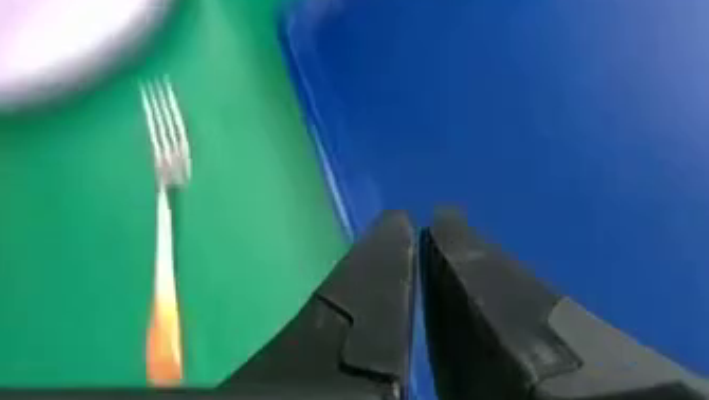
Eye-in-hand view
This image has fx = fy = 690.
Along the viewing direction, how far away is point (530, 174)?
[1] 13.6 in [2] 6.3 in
1
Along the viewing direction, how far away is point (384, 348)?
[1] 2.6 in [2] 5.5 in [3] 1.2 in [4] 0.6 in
1
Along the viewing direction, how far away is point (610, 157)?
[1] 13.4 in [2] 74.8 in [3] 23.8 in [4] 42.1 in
1
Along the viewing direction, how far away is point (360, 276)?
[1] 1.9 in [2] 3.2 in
2
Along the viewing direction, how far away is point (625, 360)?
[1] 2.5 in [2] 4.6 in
1
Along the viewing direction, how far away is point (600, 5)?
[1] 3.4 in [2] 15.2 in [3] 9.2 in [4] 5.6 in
2
